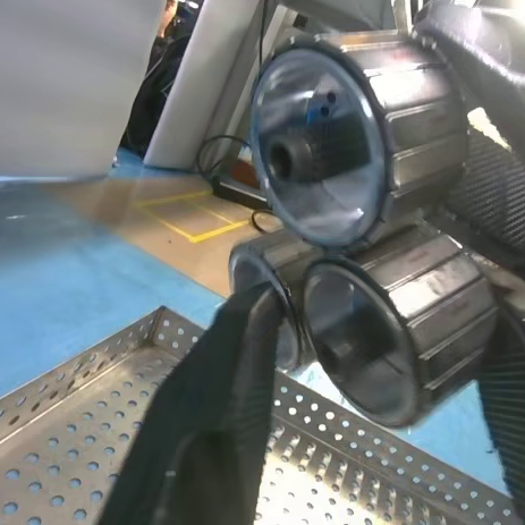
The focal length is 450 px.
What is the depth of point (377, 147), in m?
0.070
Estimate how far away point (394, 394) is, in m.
0.081
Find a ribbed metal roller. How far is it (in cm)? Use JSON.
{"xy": [395, 325], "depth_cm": 7.4}
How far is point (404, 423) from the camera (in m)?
0.081
